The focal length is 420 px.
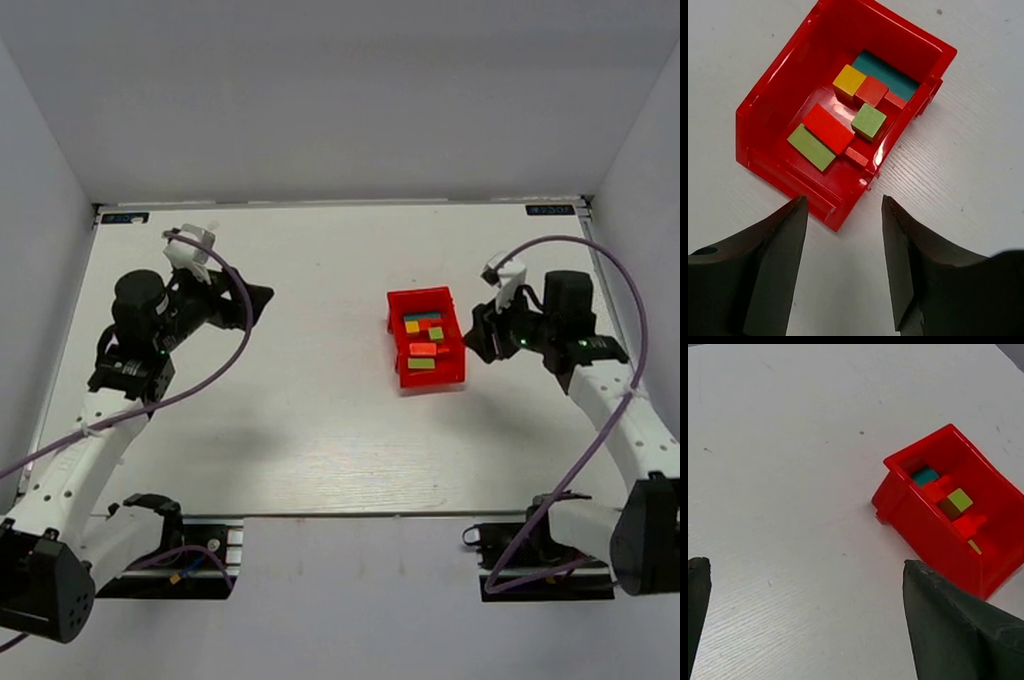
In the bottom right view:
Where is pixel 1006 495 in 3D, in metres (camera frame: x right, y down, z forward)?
(0.171, -0.019, 0.490)

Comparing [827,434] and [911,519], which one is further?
[827,434]

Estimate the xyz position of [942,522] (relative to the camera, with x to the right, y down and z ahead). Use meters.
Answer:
(0.086, 0.011, 0.427)

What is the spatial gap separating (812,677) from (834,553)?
0.133 meters

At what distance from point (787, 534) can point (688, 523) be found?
104 mm

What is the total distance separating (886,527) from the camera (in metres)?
0.494

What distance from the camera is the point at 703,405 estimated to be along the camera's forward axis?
1.636 ft

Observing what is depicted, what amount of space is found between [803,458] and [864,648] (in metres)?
0.235

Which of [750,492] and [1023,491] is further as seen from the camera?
[1023,491]

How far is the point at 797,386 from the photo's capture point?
0.569 metres

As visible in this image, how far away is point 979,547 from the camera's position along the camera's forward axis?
1.695ft

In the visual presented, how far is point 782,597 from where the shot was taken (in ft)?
1.336

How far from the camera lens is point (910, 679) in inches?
16.03

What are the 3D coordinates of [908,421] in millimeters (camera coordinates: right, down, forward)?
(74, -129, 604)

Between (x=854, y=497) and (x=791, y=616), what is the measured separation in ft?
0.553

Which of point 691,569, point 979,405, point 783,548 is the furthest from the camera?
point 979,405

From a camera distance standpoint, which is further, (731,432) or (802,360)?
(802,360)

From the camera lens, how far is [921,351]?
0.707 m

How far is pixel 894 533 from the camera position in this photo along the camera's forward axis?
0.494m

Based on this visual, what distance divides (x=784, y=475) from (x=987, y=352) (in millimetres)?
493

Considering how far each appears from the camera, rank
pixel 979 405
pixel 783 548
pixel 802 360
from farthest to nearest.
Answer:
pixel 979 405 > pixel 802 360 > pixel 783 548

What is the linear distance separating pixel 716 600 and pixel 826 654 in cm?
11.7

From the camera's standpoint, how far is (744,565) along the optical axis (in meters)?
0.411
